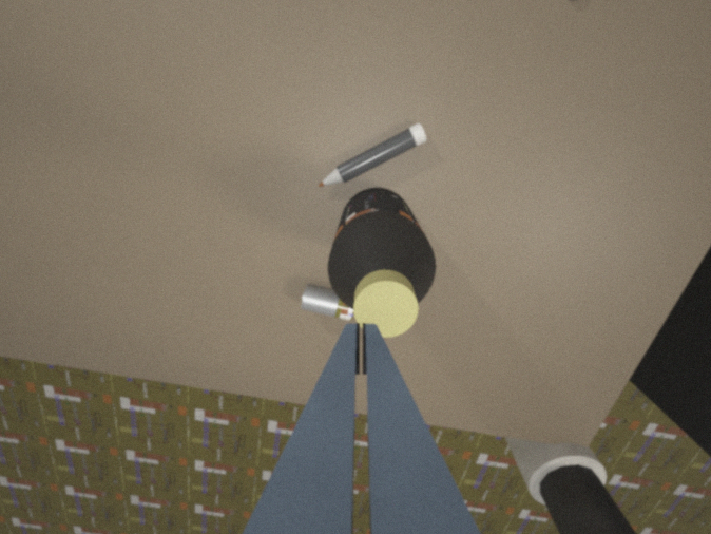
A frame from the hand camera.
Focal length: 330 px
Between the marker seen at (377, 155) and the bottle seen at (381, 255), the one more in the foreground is the bottle.
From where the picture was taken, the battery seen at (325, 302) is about 30.7 centimeters away.
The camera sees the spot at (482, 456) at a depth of 156.4 centimeters.
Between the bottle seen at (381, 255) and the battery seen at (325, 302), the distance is 14.8 centimeters.
